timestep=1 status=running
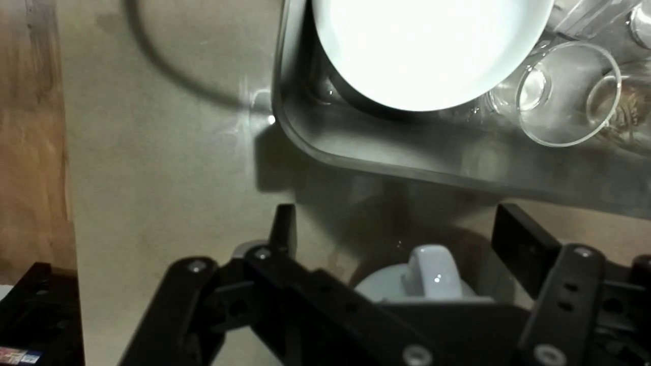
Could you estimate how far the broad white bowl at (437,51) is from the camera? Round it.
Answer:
11 inches
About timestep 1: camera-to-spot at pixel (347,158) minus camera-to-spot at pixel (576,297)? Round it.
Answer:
4 inches
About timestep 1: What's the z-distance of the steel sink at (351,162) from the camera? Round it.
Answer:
8 inches
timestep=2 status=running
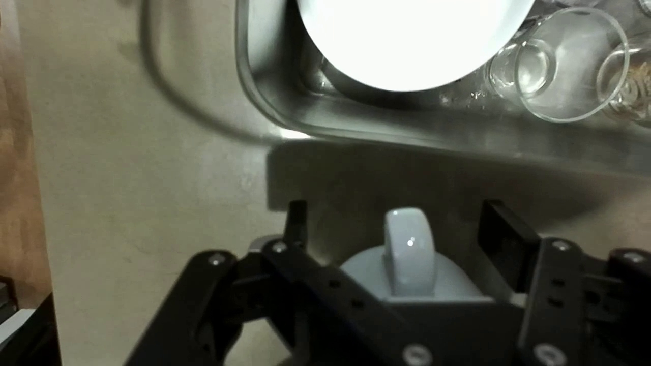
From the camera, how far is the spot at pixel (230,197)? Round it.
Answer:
7 inches
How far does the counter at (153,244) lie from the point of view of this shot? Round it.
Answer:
8 inches
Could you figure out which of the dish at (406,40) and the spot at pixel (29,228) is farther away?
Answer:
the spot at pixel (29,228)
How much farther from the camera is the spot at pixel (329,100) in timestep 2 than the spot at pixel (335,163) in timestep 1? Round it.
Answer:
5 inches
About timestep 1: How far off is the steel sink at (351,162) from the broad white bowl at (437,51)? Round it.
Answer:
5 inches
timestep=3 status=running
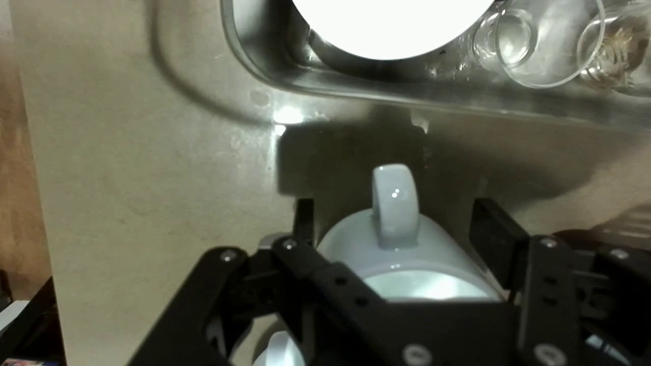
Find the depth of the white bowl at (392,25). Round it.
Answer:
10 inches
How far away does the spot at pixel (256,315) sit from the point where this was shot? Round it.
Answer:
5 inches
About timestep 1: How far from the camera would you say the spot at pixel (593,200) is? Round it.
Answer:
8 inches
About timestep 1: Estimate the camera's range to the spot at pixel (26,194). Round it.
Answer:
48 inches
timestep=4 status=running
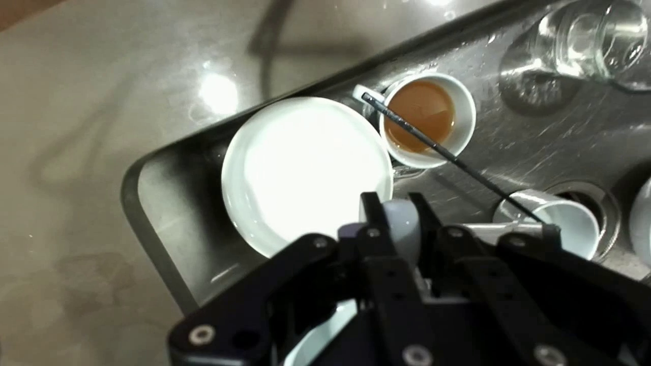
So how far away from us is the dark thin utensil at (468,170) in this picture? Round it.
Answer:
14 inches
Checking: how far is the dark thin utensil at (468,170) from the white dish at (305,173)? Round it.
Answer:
6 inches
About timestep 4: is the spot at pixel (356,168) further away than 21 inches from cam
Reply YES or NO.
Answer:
NO
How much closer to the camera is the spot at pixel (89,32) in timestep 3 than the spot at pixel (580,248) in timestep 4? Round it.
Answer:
9 inches
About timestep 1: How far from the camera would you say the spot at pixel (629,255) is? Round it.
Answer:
8 inches
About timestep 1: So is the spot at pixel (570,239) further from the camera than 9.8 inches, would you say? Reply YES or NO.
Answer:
NO
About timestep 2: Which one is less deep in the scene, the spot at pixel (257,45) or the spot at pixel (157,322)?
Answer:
the spot at pixel (157,322)
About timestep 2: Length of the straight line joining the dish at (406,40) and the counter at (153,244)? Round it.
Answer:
8 inches
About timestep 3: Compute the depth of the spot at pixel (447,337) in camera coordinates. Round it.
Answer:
3 inches
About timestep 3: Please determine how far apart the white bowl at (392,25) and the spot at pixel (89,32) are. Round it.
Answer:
7 inches
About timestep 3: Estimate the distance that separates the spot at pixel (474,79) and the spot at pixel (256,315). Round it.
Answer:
12 inches
